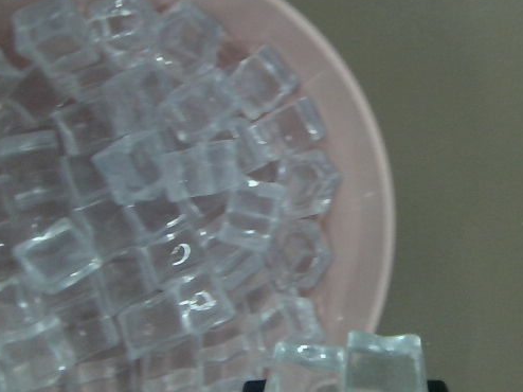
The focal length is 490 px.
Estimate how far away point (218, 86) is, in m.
0.20
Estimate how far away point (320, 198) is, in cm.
21.5
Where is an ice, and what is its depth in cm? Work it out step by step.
Position in the image: (51, 31)
Opposite edges: (37, 1), (64, 70)
Size in pixels = sqrt((64 - 37)^2 + (70 - 1)^2) = 74 px
Physical size: about 2.7 cm
Distance from the camera = focal length * physical size / size in pixels = 490 * 2.7 / 74 = 17.9 cm
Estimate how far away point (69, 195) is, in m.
0.21
